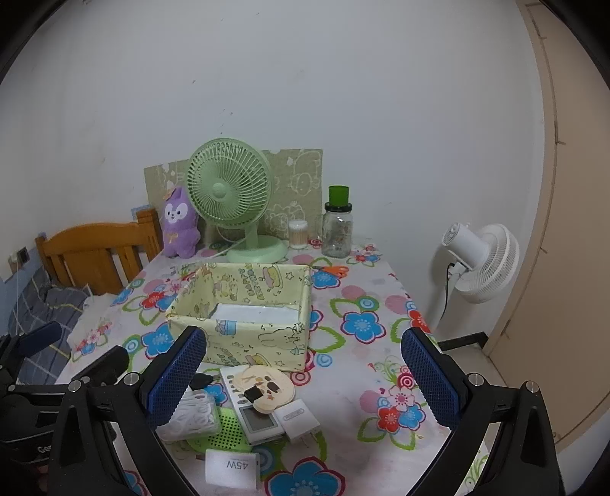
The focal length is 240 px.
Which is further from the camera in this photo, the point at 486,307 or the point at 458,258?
the point at 486,307

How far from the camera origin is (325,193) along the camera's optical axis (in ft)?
2.326

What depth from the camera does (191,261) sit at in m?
0.639

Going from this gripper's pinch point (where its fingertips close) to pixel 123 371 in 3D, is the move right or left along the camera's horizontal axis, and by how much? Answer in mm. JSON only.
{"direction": "left", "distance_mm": 123}

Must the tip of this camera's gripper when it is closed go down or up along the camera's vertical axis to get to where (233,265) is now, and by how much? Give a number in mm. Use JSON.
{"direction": "up", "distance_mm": 29}

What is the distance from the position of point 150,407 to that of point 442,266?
1011mm

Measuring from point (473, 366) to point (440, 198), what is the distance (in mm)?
1035

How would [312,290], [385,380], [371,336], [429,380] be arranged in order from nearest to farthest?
[429,380] → [385,380] → [371,336] → [312,290]

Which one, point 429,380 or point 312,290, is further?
point 312,290

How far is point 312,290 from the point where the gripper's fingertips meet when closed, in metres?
0.383

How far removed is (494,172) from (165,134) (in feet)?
4.002

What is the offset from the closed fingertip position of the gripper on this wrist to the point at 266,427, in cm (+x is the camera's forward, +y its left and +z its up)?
(9.0, 4.4, -15.5)

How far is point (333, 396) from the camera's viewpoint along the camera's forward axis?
28.0 centimetres

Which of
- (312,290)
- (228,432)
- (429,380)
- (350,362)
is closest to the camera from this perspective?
(429,380)

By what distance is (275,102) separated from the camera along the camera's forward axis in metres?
0.570

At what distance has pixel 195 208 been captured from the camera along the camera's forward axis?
53.2 centimetres

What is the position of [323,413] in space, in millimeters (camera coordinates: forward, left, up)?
(258, -27, -197)

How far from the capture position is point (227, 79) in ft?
1.703

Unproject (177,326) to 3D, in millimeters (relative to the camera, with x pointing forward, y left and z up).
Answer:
(285, 175, -90)

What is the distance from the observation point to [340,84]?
1.785 feet

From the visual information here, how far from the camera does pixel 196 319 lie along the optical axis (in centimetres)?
28.0

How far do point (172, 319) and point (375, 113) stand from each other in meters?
0.731

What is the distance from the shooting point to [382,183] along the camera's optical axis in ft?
2.282

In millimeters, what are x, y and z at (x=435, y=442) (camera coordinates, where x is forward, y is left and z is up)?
(194, -168, -228)

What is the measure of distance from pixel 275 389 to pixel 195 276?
0.761ft

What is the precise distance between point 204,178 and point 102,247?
26.41 inches

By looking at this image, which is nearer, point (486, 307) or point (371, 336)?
point (371, 336)
